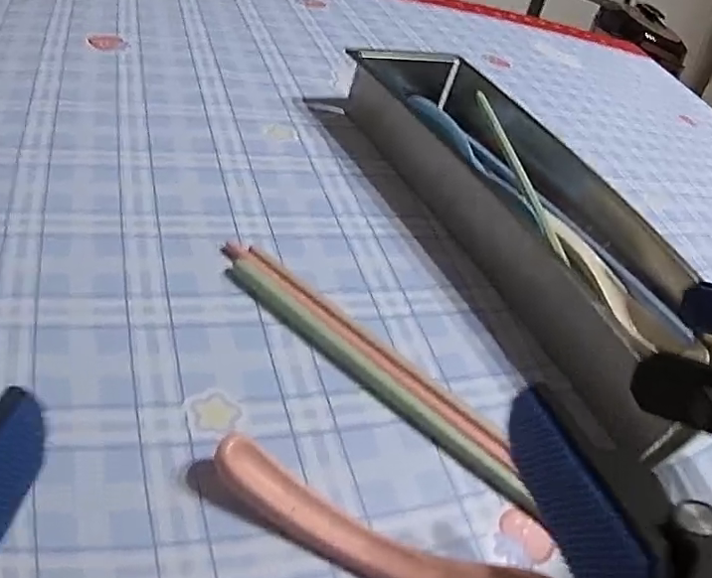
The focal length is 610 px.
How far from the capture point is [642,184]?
17.51 inches

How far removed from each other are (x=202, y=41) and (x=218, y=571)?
1.189ft

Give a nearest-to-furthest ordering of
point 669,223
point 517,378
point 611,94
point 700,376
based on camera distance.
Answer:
point 700,376 → point 517,378 → point 669,223 → point 611,94

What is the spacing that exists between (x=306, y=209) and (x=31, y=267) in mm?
134

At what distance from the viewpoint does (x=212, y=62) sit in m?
0.384

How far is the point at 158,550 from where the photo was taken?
0.532ft

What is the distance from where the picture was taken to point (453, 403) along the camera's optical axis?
229mm

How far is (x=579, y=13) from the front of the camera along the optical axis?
1.614 m

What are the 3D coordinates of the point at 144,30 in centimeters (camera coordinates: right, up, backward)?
(-15.0, 18.7, -39.6)

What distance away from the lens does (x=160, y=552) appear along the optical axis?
162 mm

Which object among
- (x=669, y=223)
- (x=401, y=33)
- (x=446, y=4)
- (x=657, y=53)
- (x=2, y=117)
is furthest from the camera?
(x=657, y=53)

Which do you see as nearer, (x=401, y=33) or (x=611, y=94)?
(x=401, y=33)

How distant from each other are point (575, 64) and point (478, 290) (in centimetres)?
46.0

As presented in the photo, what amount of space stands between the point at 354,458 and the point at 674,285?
0.199 m

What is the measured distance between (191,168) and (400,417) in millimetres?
162

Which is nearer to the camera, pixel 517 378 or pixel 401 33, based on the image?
pixel 517 378

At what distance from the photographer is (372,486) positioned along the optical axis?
7.91 inches

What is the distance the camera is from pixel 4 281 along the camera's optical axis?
209mm

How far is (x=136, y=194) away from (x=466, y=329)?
16.2 cm

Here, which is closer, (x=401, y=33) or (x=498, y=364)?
(x=498, y=364)

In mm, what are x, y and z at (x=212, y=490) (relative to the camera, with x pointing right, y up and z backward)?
(-43, -64, -182)

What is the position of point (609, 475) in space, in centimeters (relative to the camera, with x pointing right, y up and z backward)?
(4.1, -3.0, -8.9)

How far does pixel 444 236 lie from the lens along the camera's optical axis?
0.314 m
